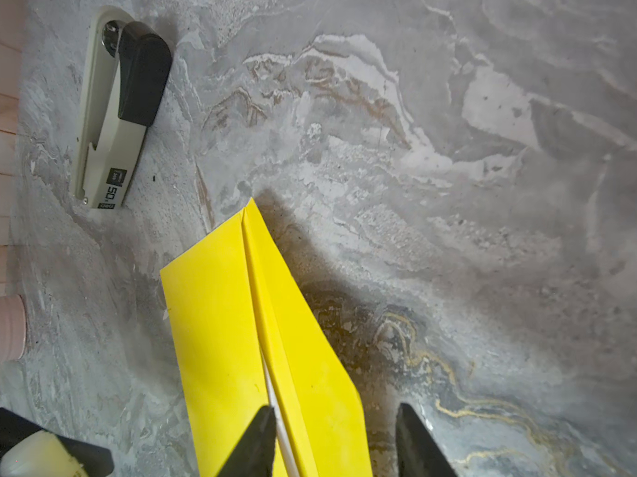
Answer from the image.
Operator: In this camera frame, is the white glue stick at <37, 464> above or below where the gripper is pointing, i.e. should it move up or down?
Robot: Down
Operator: Tell me whether the white glue stick at <37, 464> is left or right of the end effector.
Robot: Left
Operator: Along the gripper's forward direction, how far do the fingertips have left to the white glue stick at <37, 464>?
Robot: 1.3 inches
